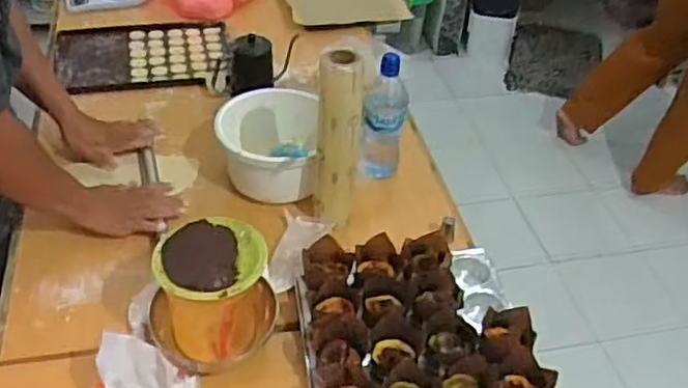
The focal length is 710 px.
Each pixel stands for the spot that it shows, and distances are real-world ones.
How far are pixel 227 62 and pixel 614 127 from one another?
1.46 meters

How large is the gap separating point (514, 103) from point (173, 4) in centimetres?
136.4

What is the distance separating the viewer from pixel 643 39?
209.8cm

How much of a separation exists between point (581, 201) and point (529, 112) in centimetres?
37.0

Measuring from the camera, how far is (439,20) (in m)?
2.74

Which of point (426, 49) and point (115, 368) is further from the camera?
point (426, 49)

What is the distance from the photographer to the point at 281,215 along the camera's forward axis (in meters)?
1.17

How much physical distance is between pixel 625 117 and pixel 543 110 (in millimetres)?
280

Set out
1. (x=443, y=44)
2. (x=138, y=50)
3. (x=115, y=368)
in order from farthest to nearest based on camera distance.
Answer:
(x=443, y=44)
(x=138, y=50)
(x=115, y=368)

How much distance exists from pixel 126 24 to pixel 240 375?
1041mm

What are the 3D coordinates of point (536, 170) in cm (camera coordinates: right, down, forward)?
(67.1, -8.1, 247.6)

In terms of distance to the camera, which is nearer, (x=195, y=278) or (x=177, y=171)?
(x=195, y=278)

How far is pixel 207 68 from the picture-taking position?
4.936 feet

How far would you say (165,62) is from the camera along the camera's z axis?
1.50 m

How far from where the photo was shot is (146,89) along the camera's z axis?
1.45 meters

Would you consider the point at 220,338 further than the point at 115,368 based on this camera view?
Yes

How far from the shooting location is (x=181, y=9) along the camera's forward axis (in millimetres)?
1659

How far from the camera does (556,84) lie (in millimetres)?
2819

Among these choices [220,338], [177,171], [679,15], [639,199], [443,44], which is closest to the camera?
[220,338]

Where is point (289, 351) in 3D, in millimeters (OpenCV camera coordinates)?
(-77, 221, 999)

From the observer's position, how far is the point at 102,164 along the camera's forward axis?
47.67 inches

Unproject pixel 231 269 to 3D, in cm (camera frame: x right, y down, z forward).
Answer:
(-14.1, 9.4, 89.0)

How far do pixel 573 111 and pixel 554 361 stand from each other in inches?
35.19
